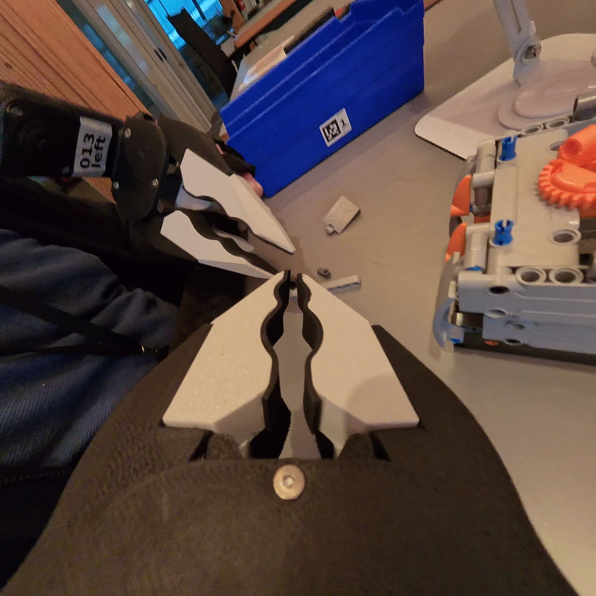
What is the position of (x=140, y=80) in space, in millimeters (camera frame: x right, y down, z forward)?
(-2148, -2967, 3597)

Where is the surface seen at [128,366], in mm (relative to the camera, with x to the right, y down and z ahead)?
(-183, 75, 282)

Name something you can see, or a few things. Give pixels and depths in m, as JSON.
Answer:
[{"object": "tiny dark bush", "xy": [324, 273], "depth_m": 0.263}, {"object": "blue bin", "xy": [318, 86], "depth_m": 0.333}, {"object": "flat grey panel", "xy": [341, 214], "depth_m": 0.290}, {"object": "short pale beam", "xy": [344, 284], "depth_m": 0.242}]

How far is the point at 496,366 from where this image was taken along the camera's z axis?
16.0cm

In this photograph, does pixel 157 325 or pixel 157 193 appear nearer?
pixel 157 193

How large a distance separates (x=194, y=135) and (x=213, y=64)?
2.10 meters

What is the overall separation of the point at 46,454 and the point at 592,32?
0.64m

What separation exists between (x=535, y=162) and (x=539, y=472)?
14.2cm

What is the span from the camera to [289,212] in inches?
14.70

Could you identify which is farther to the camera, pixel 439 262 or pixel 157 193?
pixel 439 262

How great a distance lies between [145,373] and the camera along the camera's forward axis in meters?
0.29

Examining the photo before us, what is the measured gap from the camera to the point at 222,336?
0.288 feet

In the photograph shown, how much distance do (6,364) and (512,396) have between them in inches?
14.21

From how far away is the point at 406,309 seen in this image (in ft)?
0.68

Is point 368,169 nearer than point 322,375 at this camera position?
No

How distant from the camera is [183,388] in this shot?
2.77 inches

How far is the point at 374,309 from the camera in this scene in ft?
0.73

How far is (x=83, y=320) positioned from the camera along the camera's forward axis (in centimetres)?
26.2
